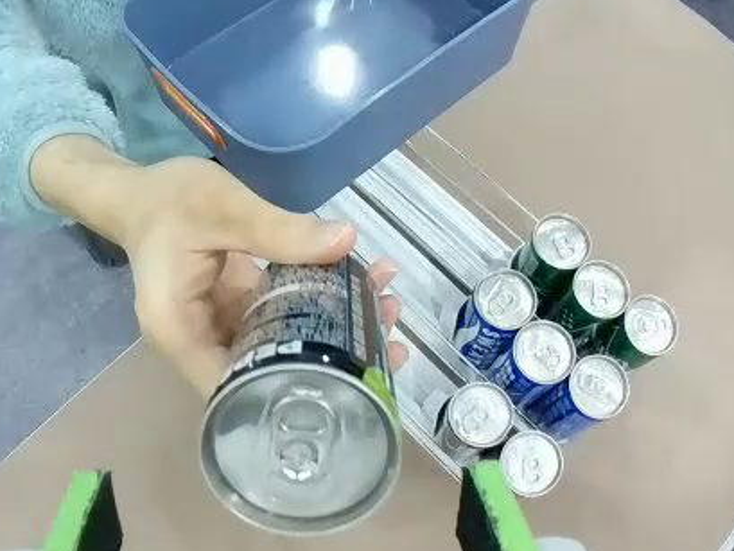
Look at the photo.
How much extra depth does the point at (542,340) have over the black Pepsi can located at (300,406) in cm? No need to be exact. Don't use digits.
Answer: thirty-four centimetres
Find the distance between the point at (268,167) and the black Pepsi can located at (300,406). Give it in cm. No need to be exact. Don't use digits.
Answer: twenty-five centimetres
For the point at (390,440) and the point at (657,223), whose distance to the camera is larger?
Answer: the point at (657,223)
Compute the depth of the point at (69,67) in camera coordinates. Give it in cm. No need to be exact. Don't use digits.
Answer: thirty-four centimetres
